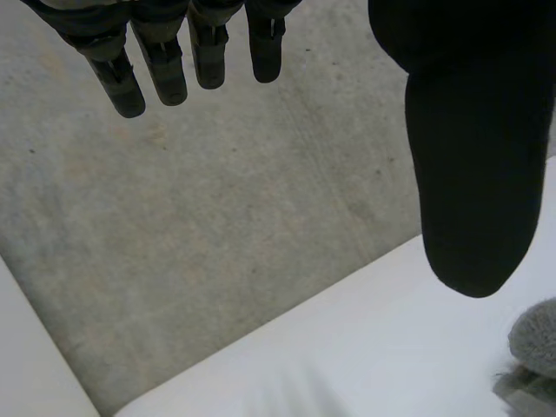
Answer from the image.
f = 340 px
Of the two, the surface at (x=232, y=132) and the surface at (x=253, y=403), the one nearest the camera is the surface at (x=253, y=403).
The distance from the camera to the surface at (x=316, y=238) comes out to 26.0 inches.
Measured from the camera, the closer of the surface at (x=34, y=291) and the surface at (x=526, y=351) is the surface at (x=526, y=351).
